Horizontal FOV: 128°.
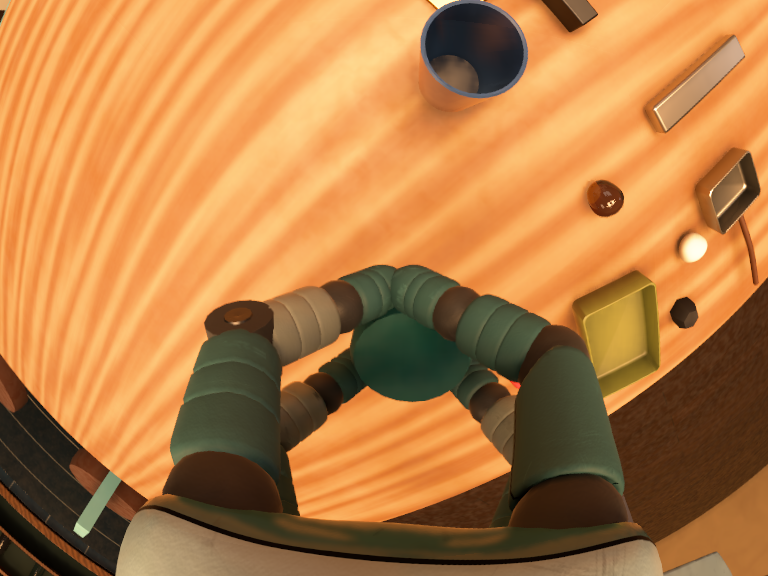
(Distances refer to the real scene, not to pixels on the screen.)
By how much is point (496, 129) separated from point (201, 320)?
1.240 feet

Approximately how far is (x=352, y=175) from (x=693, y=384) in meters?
2.031

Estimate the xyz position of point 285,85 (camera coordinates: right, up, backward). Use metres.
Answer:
(-0.086, 0.176, -0.257)

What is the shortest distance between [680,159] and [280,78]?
0.395m

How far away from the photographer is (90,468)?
861 millimetres

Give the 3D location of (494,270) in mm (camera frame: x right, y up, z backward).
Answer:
(105, 17, -316)

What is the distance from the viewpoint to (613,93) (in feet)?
0.748

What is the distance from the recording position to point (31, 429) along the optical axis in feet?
3.723

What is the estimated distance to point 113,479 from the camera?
2.481ft

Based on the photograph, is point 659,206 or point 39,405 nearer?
point 659,206

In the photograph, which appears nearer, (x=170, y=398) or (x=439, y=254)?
(x=439, y=254)

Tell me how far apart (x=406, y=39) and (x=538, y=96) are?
121 millimetres

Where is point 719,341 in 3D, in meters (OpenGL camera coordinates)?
(1.692, -0.270, -1.137)

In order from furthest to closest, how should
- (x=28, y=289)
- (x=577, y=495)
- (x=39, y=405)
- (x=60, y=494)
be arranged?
1. (x=39, y=405)
2. (x=60, y=494)
3. (x=28, y=289)
4. (x=577, y=495)

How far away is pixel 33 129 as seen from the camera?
0.273 m

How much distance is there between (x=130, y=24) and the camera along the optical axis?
0.728ft

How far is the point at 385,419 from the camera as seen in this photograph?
0.416 meters

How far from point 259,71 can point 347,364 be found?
273 mm

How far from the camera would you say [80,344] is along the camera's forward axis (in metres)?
0.437

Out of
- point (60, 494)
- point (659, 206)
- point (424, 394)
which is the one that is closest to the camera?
point (424, 394)

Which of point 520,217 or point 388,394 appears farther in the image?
point 520,217

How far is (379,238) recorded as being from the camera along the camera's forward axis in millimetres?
313

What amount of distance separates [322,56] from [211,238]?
0.690ft
